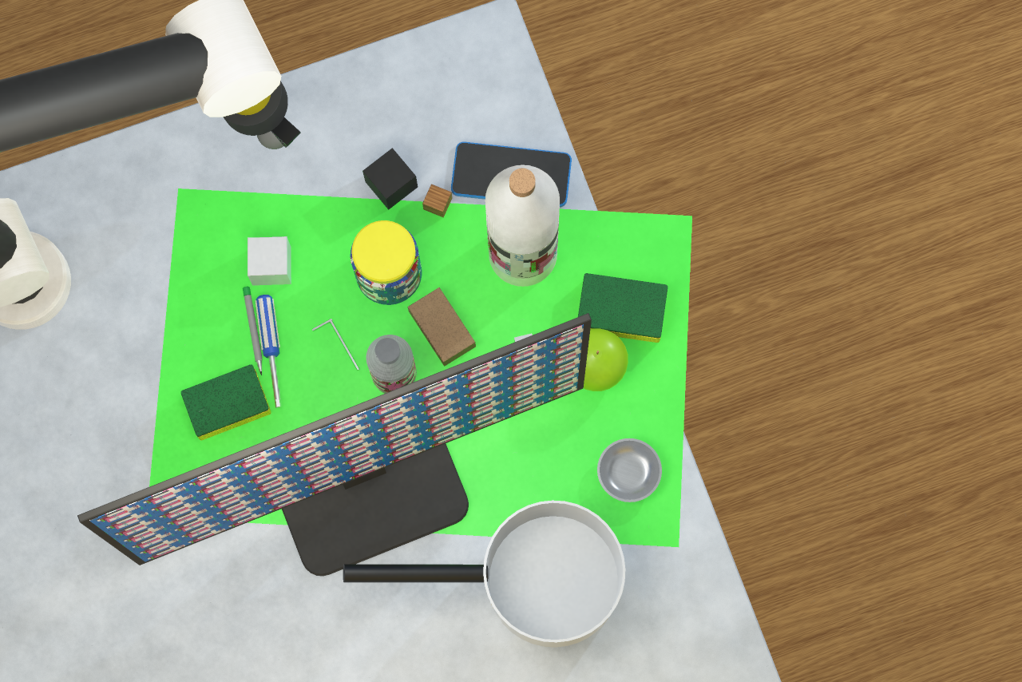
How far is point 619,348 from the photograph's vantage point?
2.676 m

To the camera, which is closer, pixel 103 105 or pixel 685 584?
pixel 103 105

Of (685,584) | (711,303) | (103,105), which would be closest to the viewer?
(103,105)

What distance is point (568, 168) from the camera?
2.787m

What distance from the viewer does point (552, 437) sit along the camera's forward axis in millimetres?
2715

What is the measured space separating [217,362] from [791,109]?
1341 mm

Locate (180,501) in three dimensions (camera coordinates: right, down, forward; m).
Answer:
(-0.357, 0.174, 2.333)

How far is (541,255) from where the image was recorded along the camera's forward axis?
2.641 metres

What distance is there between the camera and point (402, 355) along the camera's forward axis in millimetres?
2627

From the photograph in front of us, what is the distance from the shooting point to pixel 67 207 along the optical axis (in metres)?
2.789

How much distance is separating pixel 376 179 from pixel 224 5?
0.447m

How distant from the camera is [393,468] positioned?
106.20 inches

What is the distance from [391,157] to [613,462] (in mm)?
479

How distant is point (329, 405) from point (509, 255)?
31.0 cm

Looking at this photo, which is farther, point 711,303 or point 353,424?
point 711,303

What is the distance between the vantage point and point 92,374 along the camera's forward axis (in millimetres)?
2738

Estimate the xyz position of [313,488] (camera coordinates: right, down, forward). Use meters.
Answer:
(-0.233, 0.174, 2.550)
